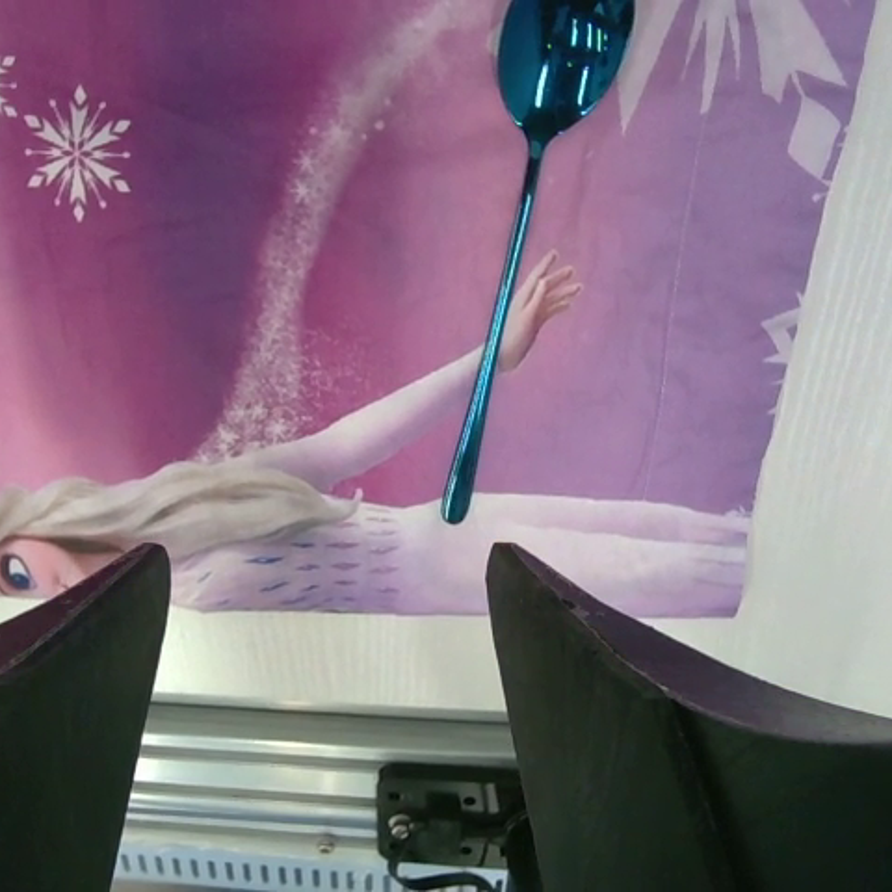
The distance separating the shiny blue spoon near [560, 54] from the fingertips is 6.9 in.
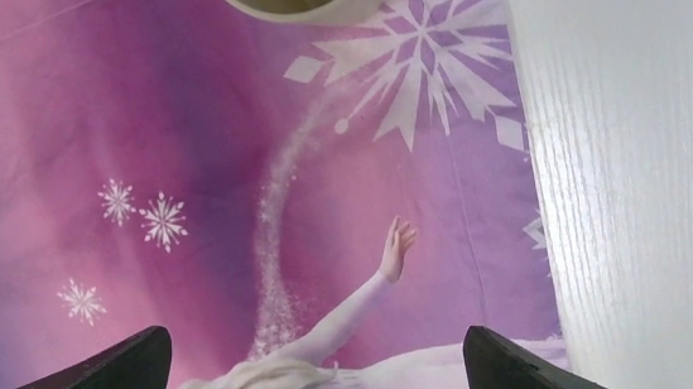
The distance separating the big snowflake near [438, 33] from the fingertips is 9.2 in.
